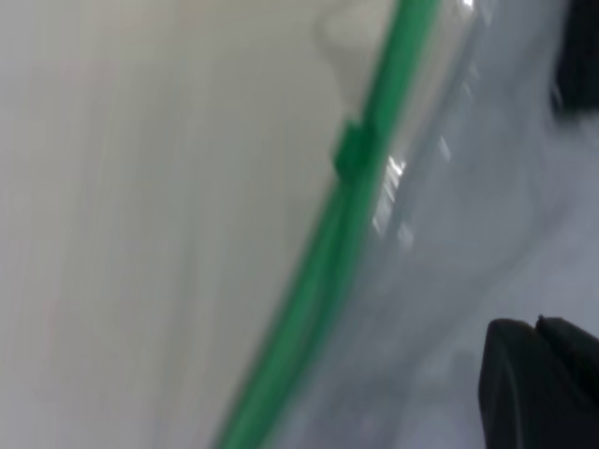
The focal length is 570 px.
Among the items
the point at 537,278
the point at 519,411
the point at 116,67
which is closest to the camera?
the point at 519,411

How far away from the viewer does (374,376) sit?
0.827 feet

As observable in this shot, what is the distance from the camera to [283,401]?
25.5 cm

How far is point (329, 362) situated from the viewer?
257mm

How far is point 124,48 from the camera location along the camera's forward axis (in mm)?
333

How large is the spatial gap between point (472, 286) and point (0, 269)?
241 millimetres

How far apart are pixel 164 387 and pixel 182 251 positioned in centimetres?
6.6

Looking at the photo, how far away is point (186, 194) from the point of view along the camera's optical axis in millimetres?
297

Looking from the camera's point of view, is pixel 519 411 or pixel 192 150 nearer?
pixel 519 411

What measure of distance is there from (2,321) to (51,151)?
0.314 ft

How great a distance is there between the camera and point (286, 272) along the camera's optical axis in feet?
0.893

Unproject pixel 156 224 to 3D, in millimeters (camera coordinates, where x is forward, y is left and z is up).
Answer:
(295, 77, 3)

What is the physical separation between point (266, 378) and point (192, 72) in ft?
0.565

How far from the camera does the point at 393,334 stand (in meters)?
0.256

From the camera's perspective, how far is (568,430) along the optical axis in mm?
83

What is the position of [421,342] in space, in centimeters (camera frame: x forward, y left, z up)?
(25.2, -5.1, -4.9)

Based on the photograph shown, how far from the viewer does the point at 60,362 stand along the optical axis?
28.2cm

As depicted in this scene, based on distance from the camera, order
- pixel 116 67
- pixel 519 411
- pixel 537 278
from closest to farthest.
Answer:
pixel 519 411 < pixel 537 278 < pixel 116 67

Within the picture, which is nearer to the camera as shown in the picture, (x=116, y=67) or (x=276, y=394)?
(x=276, y=394)

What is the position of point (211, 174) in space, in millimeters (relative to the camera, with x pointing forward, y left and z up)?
(298, 49, 30)

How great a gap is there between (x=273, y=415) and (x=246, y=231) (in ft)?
0.288

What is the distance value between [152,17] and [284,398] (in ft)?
0.754

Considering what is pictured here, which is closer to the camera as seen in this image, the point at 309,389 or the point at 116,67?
the point at 309,389
